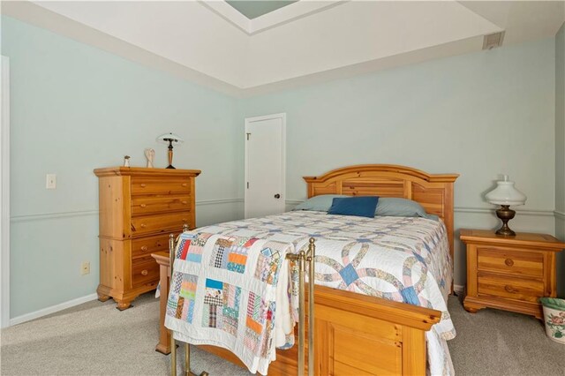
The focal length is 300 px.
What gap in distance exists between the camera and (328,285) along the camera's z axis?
155 centimetres

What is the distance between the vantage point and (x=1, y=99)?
239 cm

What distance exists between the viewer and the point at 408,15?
2.91 m

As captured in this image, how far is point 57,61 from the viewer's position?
275 centimetres

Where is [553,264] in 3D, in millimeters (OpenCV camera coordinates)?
(2155, 608, 2404)

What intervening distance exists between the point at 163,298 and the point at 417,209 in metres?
2.38

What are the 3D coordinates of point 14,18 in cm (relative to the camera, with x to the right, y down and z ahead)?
(-220, -140, 248)

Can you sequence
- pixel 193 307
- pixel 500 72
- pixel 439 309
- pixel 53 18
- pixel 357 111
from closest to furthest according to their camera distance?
pixel 439 309 → pixel 193 307 → pixel 53 18 → pixel 500 72 → pixel 357 111

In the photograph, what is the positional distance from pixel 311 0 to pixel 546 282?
3.36 metres

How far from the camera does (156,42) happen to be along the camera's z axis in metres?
3.11

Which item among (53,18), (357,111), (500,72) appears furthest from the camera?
(357,111)

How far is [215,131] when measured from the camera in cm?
445

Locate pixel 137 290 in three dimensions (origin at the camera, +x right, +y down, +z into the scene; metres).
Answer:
(-1.37, 0.97, 2.85)

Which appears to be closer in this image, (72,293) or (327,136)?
(72,293)

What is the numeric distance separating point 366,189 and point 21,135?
3.41m

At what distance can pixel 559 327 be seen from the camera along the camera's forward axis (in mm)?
2160

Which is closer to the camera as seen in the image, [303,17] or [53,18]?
[53,18]

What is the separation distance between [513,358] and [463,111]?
232 centimetres

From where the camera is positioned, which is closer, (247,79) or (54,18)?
(54,18)

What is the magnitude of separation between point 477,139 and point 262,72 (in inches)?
107

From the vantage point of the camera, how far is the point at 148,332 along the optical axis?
2318mm

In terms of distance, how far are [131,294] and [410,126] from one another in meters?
3.39

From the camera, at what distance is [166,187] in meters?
3.18
